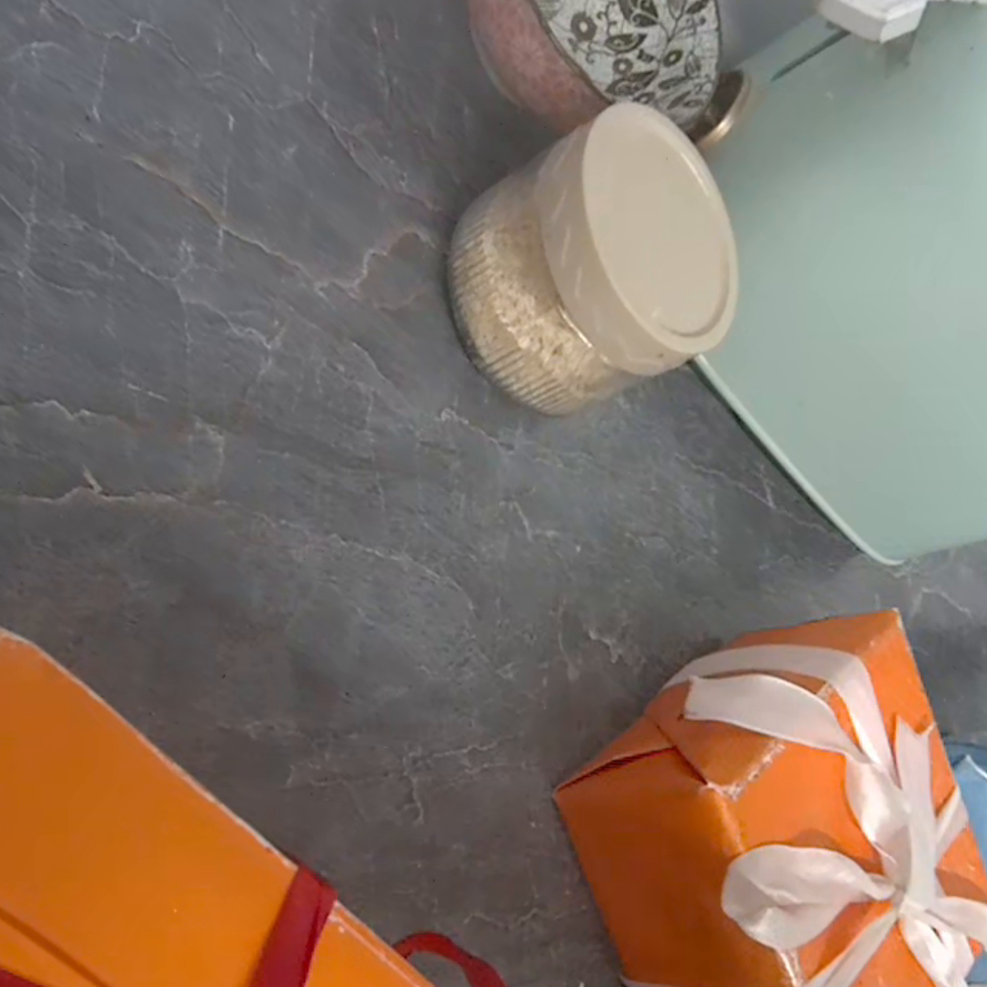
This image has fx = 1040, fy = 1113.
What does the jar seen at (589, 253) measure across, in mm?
100 millimetres
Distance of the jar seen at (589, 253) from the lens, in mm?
319 millimetres
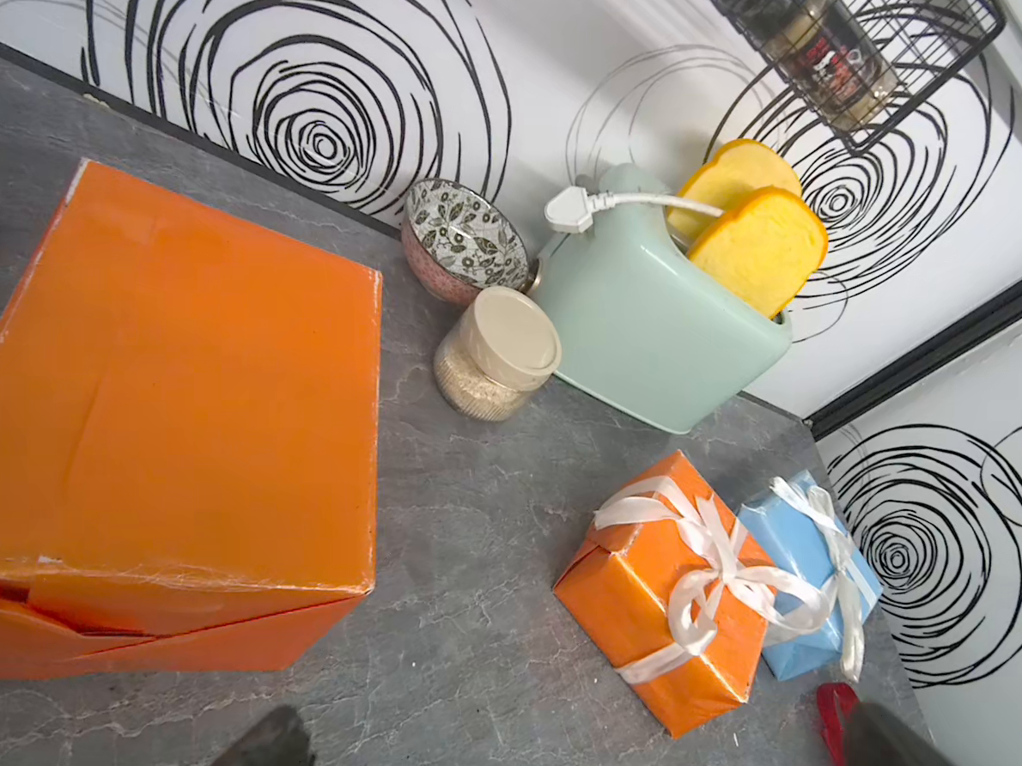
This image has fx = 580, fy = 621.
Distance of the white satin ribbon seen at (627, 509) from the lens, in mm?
414 millimetres
